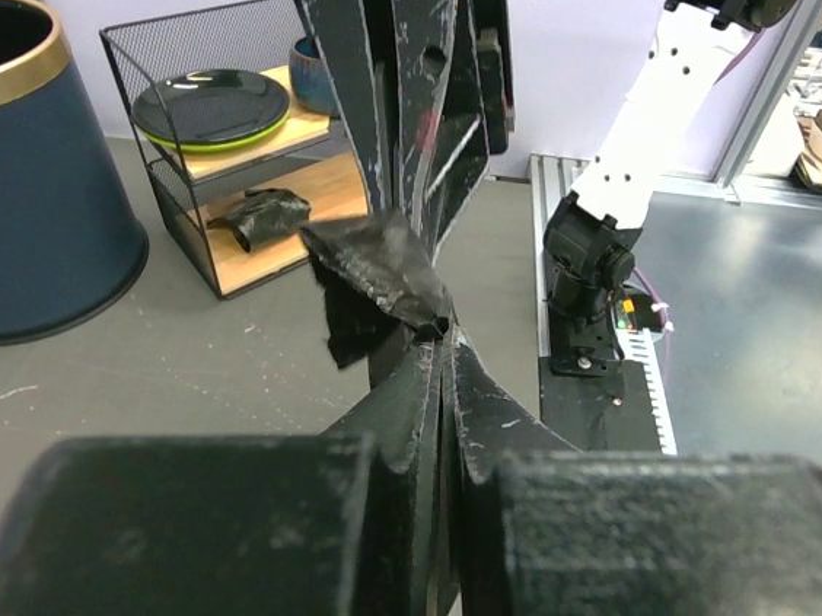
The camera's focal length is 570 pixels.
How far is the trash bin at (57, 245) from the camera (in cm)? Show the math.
Physical size ~ 30.4 cm
Opposite edges: (56, 19), (56, 331)
Size in pixels = 331 - 19 = 312 px
Depth = focal length * physical size / size in pixels = 570 * 30.4 / 312 = 55.5 cm
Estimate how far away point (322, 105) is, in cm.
60.6
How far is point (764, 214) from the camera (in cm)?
82.7
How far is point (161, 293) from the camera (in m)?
0.64
